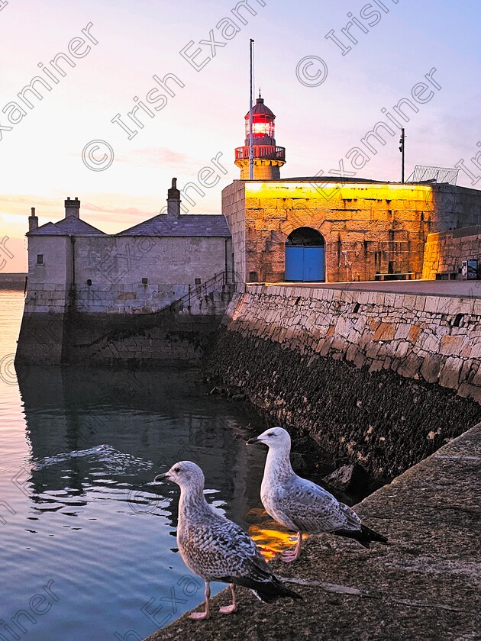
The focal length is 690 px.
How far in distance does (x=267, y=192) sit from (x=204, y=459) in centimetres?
1530

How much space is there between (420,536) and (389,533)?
20 cm

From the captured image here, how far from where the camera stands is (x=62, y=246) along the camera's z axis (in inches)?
1121

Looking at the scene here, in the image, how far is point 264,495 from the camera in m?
4.44

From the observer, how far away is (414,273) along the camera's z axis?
2767 centimetres

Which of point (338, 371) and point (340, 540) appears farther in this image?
point (338, 371)

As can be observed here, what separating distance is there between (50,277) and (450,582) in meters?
26.3

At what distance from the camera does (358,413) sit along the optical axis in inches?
495

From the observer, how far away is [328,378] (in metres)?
15.2

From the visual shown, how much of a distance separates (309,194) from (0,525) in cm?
1977

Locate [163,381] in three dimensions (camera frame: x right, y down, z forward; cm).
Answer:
(-265, 209, 2367)

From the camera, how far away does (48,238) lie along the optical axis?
28547mm

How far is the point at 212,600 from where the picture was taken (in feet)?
13.3

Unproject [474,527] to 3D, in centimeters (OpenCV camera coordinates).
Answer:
(162, 143, 475)

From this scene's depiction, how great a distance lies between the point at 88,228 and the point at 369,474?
2255 centimetres

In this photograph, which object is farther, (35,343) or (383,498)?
(35,343)

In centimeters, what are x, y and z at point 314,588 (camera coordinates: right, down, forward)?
(42, 154, 394)

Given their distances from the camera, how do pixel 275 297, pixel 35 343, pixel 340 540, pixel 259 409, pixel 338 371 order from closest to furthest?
pixel 340 540 → pixel 338 371 → pixel 259 409 → pixel 275 297 → pixel 35 343

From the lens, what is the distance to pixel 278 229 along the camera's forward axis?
26.8m

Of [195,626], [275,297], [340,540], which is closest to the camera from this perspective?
[195,626]

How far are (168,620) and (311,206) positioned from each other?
2159cm

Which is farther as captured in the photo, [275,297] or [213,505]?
[275,297]

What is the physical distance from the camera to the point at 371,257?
1078 inches
